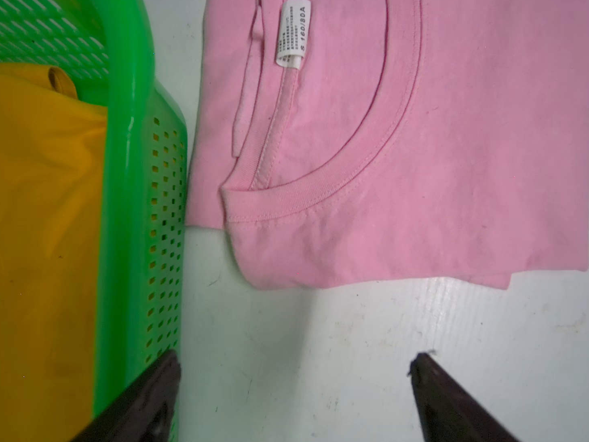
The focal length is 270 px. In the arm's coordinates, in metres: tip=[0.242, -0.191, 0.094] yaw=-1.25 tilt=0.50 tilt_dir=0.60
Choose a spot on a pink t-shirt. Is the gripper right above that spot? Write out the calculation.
Pink t-shirt: at (400, 159)
Where the gripper would land: (317, 295)
Offset right in the image ≈ 0.051 m
Offset up in the image ≈ 0.079 m
Image right, in the arm's axes = (cos(yaw), sin(yaw)) = (cos(-1.25), sin(-1.25)) = (0.315, -0.949)
Image up, in the arm's axes = (-sin(yaw), cos(yaw)) = (0.949, 0.315)
Move = offset right × image right + offset up × image up = 0.051 × (0.315, -0.949) + 0.079 × (0.949, 0.315) = (0.091, -0.024) m
New position = tip + move = (0.242, -0.191) + (0.091, -0.024) = (0.333, -0.215) m
Distance to move = √(0.091² + (-0.024)²) = 0.094 m
Lined up (within 0.02 m)? 0.094 ≥ 0.02, so no
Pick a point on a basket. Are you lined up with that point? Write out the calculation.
Basket: at (68, 20)
Where the gripper would land: (317, 295)
Offset right in the image ≈ -0.118 m
Offset up in the image ≈ 0.142 m
Image right, in the arm's axes = (cos(yaw), sin(yaw)) = (cos(-1.25), sin(-1.25)) = (0.315, -0.949)
Image up, in the arm's axes = (-sin(yaw), cos(yaw)) = (0.949, 0.315)
Move = offset right × image right + offset up × image up = -0.118 × (0.315, -0.949) + 0.142 × (0.949, 0.315) = (0.098, 0.157) m
New position = tip + move = (0.242, -0.191) + (0.098, 0.157) = (0.340, -0.034) m
Distance to move = √(0.098² + 0.157²) = 0.185 m
Lined up (within 0.02 m)? 0.185 ≥ 0.02, so no
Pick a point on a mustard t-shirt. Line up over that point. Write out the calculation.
Mustard t-shirt: at (9, 142)
Where the gripper would land: (317, 295)
Offset right in the image ≈ -0.183 m
Offset up in the image ≈ 0.090 m
Image right, in the arm's axes = (cos(yaw), sin(yaw)) = (cos(-1.25), sin(-1.25)) = (0.315, -0.949)
Image up, in the arm's axes = (-sin(yaw), cos(yaw)) = (0.949, 0.315)
Move = offset right × image right + offset up × image up = -0.183 × (0.315, -0.949) + 0.090 × (0.949, 0.315) = (0.028, 0.202) m
New position = tip + move = (0.242, -0.191) + (0.028, 0.202) = (0.270, 0.011) m
Distance to move = √(0.028² + 0.202²) = 0.204 m
Lined up before the move (within 0.02 m)? 0.204 ≥ 0.02, so no
